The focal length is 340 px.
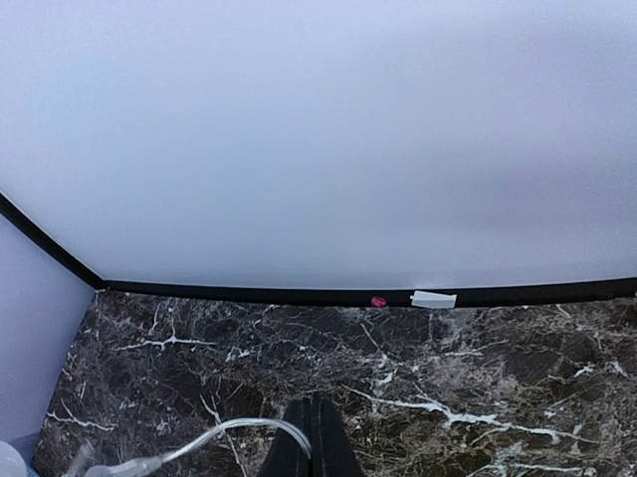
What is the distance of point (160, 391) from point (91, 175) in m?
0.367

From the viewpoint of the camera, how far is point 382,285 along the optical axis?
48.8 cm

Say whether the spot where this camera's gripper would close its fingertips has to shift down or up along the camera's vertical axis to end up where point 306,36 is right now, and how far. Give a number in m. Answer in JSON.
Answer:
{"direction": "up", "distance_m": 0.203}

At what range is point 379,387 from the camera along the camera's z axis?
39.3 centimetres

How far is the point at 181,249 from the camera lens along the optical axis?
0.542 meters

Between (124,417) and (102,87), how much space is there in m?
0.533

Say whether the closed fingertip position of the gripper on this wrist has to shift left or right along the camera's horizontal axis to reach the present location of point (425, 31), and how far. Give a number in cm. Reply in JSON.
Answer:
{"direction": "right", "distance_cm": 8.1}

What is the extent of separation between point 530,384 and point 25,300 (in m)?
0.977

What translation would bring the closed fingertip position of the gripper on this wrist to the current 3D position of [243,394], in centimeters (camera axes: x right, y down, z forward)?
(-9.5, 17.2, 35.9)

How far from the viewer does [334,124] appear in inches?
11.26

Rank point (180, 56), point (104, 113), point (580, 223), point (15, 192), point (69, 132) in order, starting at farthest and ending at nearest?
point (15, 192)
point (69, 132)
point (104, 113)
point (580, 223)
point (180, 56)

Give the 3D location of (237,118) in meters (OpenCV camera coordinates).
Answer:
(-0.067, -0.114, 0.303)

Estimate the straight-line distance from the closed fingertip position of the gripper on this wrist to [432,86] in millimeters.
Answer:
239

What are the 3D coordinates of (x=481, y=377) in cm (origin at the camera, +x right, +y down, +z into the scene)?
(20.6, 16.5, 35.0)

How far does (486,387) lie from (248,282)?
40.9cm

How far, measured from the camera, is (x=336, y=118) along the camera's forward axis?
0.281m

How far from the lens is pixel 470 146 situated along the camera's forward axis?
0.268m

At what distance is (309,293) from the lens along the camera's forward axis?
0.532 meters

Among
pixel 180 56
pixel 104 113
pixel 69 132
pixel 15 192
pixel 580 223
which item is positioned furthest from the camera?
pixel 15 192

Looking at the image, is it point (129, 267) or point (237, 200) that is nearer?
point (237, 200)

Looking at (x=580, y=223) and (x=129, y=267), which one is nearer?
(x=580, y=223)

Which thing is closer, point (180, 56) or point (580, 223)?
point (180, 56)

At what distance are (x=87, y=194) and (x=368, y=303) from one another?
0.477 metres

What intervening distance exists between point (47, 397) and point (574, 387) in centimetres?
103.7

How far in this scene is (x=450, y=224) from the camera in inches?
13.84

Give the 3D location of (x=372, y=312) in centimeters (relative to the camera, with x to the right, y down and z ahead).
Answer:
(8.8, 10.2, 46.1)

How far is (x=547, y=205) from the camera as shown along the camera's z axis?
0.290 m
